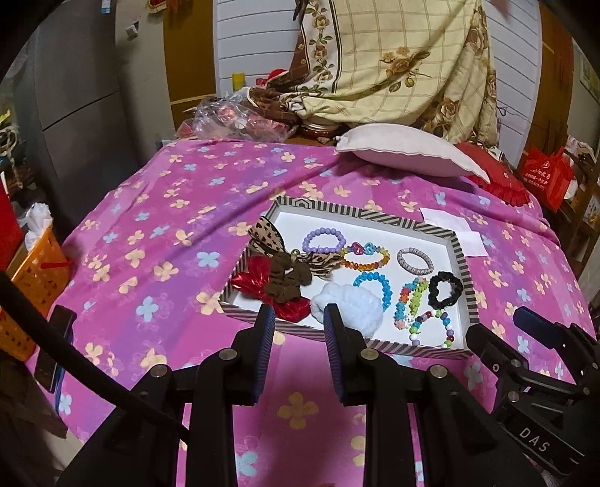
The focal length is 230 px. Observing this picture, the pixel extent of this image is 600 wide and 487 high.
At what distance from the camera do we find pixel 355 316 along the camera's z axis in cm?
23.7

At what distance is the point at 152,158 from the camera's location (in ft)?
2.079

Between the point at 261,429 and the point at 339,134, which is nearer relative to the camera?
the point at 261,429

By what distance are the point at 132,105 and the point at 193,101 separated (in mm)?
588

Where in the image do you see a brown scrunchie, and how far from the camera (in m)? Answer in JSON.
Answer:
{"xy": [287, 275], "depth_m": 0.288}

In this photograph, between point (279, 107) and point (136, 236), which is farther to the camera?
point (279, 107)

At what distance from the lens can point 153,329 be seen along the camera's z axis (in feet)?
0.831

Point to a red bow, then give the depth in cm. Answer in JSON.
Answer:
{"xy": [258, 286], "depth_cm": 28.4}

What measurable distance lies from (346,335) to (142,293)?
0.328 meters

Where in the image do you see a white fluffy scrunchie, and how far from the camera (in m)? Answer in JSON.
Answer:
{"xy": [351, 307], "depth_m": 0.245}

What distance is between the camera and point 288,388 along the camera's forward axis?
8.60 inches

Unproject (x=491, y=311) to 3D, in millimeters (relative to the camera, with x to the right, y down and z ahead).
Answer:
(310, 98, 270)

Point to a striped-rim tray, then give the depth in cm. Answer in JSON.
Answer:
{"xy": [375, 217], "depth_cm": 38.2}

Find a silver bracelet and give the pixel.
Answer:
[415, 259]

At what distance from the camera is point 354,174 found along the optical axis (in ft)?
1.719

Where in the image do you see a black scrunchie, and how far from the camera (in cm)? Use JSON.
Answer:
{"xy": [445, 290], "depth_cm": 30.3}

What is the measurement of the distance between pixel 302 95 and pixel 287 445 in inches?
39.46

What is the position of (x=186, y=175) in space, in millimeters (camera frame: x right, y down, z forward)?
(-304, -205, 541)

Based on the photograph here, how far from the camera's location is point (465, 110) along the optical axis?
2.190 ft

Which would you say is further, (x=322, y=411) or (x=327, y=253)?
(x=327, y=253)

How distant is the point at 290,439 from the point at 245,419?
52 millimetres

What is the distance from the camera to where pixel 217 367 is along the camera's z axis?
0.070m

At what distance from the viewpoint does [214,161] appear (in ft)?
1.963
